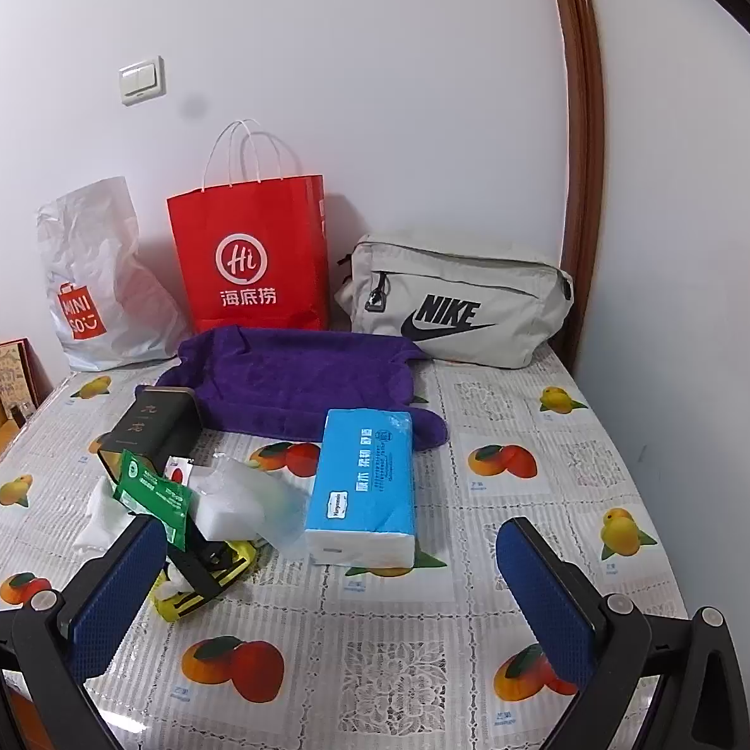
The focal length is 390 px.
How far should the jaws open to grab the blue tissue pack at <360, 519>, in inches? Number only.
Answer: 3.3
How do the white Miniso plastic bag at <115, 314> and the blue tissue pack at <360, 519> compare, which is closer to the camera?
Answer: blue tissue pack
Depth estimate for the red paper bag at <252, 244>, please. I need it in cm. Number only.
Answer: 54.8
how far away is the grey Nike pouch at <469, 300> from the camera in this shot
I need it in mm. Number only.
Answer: 536
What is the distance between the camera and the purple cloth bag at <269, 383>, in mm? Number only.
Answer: 552
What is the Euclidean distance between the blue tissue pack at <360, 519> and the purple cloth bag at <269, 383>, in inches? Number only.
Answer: 12.0
